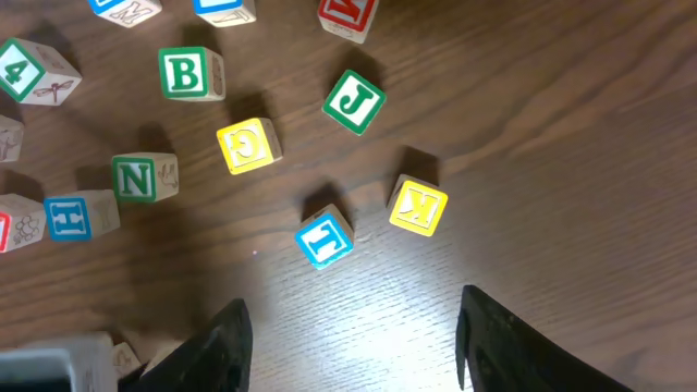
Check which is nearer my gripper tips — the blue block at pixel 66,208 or the yellow cube at pixel 247,139. The yellow cube.
